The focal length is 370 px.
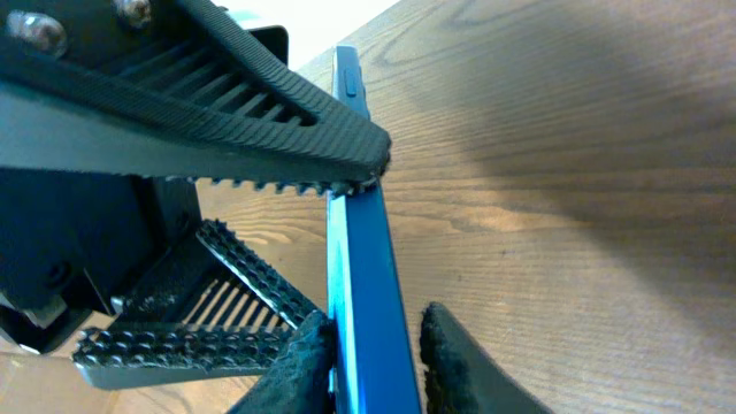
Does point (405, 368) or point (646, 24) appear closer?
point (405, 368)

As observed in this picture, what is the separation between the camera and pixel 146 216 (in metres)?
0.13

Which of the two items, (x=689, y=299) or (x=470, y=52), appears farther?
(x=470, y=52)

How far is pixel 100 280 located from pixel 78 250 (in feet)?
0.06

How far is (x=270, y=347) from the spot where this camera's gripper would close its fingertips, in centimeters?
4.0

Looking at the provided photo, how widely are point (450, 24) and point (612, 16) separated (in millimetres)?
173

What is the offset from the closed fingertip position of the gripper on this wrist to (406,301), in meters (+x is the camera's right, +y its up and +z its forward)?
(0.034, -0.044, 0.210)

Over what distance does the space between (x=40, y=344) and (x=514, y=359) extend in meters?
0.23

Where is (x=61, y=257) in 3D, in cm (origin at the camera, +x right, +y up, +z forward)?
(-8.1, -1.4, 9.9)

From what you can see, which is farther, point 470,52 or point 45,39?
point 470,52

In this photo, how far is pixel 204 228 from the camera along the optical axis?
0.500 ft

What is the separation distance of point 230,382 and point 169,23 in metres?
0.46

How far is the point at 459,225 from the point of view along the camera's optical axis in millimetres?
295

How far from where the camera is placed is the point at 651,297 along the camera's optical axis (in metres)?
0.19

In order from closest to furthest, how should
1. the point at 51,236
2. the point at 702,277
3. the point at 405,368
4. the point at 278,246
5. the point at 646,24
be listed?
the point at 405,368
the point at 51,236
the point at 702,277
the point at 646,24
the point at 278,246

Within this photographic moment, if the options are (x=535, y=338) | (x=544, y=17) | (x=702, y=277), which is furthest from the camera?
(x=544, y=17)

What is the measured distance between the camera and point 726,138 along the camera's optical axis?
193 mm

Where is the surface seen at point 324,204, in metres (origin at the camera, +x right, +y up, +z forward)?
(-0.047, 0.001, 0.449)

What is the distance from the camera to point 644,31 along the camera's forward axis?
0.807 ft

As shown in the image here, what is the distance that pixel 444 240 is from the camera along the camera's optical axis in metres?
0.30

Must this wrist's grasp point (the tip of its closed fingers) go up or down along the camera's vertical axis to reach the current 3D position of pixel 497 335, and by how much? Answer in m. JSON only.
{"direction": "down", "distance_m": 0.049}

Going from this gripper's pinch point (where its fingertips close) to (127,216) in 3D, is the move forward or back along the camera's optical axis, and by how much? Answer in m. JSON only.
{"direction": "forward", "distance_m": 0.027}

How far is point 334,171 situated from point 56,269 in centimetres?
8.9

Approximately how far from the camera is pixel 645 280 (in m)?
0.20

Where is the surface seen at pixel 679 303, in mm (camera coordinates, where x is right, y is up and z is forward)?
(155, -48, 182)

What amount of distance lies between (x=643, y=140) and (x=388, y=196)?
0.21 meters

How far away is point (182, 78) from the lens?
73 mm
